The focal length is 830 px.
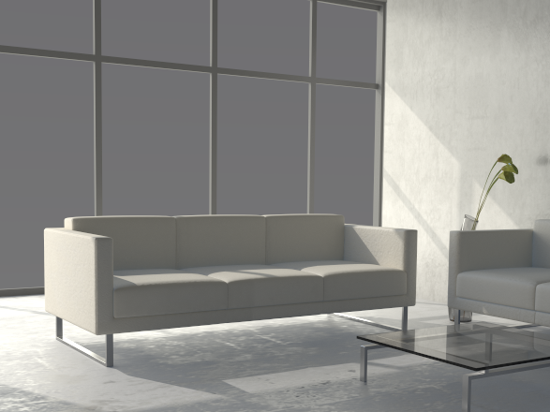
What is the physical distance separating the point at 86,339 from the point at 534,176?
287 centimetres

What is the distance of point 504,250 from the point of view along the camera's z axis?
4762 mm

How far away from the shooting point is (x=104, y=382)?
351 cm

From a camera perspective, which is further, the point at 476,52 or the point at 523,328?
the point at 476,52

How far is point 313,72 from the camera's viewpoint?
7.33m

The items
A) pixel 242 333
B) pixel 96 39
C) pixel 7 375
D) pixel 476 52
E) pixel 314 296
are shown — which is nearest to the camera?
pixel 7 375

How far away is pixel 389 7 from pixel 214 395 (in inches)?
159

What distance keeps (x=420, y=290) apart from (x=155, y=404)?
3331 mm

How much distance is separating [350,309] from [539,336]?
46.5 inches

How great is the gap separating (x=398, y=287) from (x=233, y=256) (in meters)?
0.96

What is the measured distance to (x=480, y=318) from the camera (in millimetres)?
5200

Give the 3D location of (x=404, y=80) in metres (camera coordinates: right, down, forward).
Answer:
(0.98, -0.95, 6.27)

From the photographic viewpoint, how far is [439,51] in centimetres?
593

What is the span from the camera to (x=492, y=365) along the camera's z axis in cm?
299

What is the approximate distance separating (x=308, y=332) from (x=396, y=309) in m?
1.10

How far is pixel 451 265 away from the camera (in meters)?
4.63

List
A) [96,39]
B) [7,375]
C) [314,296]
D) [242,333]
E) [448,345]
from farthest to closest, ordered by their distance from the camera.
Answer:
[96,39]
[242,333]
[314,296]
[7,375]
[448,345]

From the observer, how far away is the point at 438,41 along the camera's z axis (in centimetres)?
595

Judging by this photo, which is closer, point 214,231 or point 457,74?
point 214,231

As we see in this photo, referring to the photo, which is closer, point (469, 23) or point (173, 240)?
point (173, 240)

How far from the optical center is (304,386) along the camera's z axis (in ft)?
11.3

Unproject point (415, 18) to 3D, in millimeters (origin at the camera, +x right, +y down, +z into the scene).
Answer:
(1039, -1384, 6160)

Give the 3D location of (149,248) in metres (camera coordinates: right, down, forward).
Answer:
(-0.67, 0.23, 4.50)
